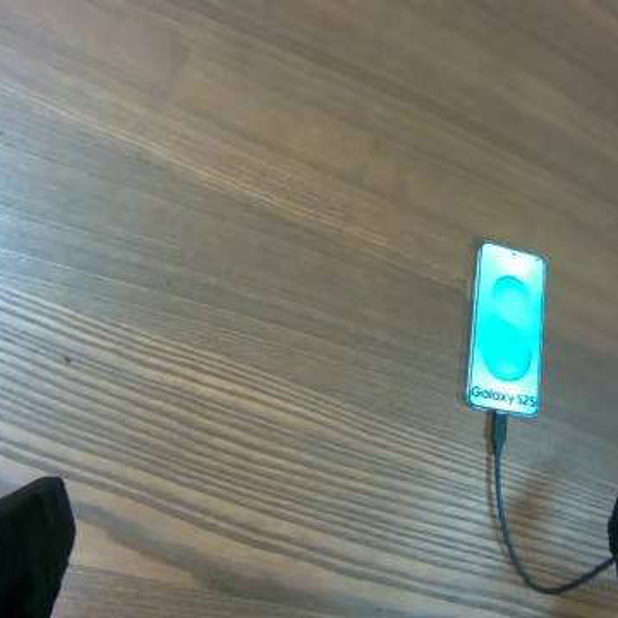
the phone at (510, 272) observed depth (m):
0.493
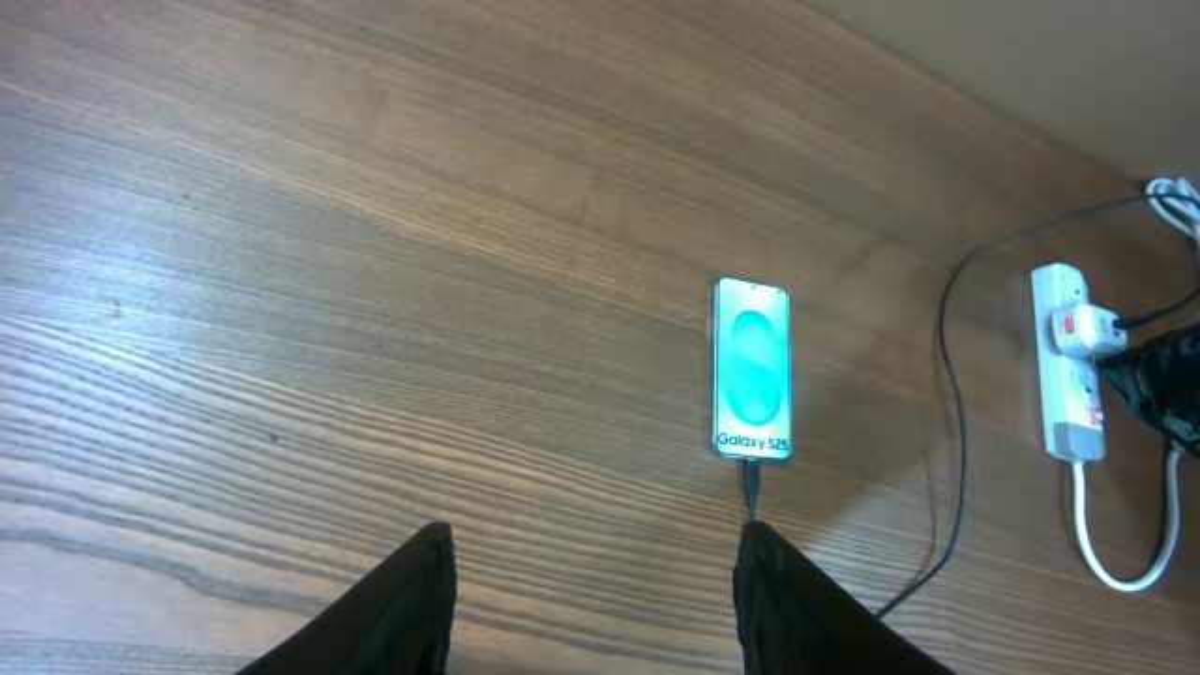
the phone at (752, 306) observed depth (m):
0.501
